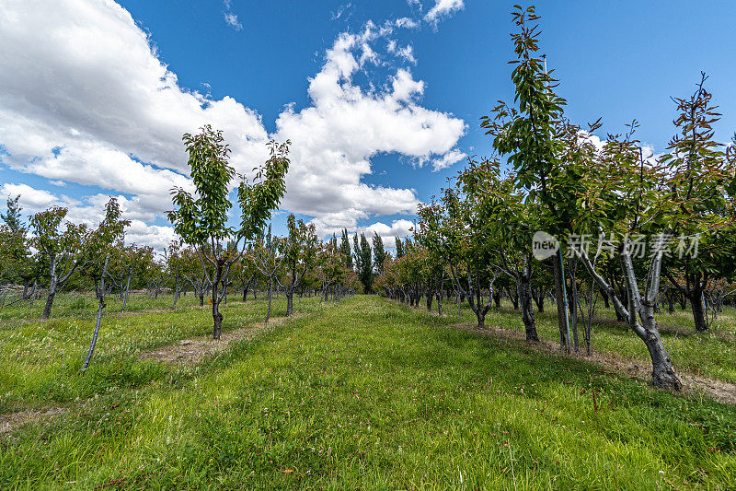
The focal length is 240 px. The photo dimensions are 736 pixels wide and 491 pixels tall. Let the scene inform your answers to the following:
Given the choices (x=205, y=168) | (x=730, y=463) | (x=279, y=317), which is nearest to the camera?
(x=730, y=463)

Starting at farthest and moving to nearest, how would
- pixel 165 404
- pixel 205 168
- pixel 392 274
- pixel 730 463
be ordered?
pixel 392 274, pixel 205 168, pixel 165 404, pixel 730 463

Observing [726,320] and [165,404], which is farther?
[726,320]

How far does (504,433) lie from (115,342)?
14.3 m

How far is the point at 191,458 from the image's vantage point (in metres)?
3.67

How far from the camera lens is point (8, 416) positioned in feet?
15.2

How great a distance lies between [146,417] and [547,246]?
38.4ft

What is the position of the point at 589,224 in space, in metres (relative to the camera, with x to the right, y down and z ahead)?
(5.49, -0.53, 5.94)

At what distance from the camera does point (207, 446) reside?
156 inches

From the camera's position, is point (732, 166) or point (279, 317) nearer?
point (732, 166)

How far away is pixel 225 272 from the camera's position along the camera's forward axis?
13203 millimetres

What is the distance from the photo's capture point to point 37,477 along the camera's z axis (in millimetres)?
3162

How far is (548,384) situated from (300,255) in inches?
727

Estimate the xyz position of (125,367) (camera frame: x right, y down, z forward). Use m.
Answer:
(-6.90, 3.45, 6.80)

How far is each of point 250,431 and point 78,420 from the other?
311 centimetres

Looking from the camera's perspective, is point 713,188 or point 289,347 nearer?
point 713,188

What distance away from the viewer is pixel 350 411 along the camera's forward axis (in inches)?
209

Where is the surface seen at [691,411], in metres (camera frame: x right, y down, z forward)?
(6.07, 3.11, 4.49)

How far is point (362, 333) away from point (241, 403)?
7.76 meters

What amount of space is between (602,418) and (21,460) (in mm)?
9362

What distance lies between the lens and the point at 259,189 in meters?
13.3

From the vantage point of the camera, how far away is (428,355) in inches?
359

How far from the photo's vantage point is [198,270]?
35.8 metres
